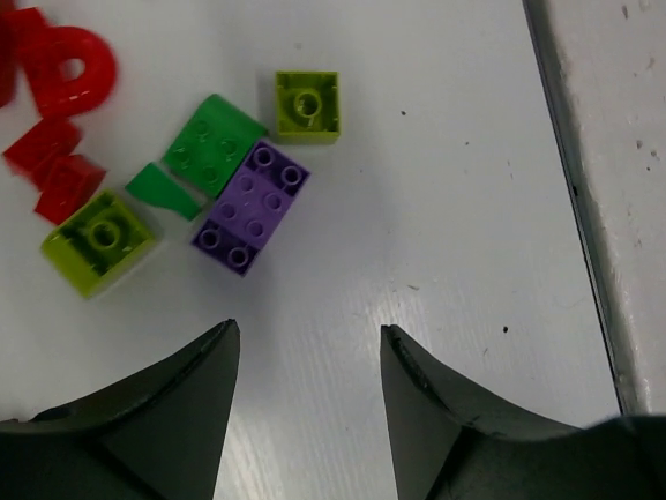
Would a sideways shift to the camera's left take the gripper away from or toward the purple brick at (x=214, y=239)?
Toward.
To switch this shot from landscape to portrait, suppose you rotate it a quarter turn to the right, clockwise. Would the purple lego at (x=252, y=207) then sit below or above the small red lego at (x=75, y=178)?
Below.
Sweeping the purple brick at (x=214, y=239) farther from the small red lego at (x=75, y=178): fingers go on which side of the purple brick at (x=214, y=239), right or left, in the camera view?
Left.
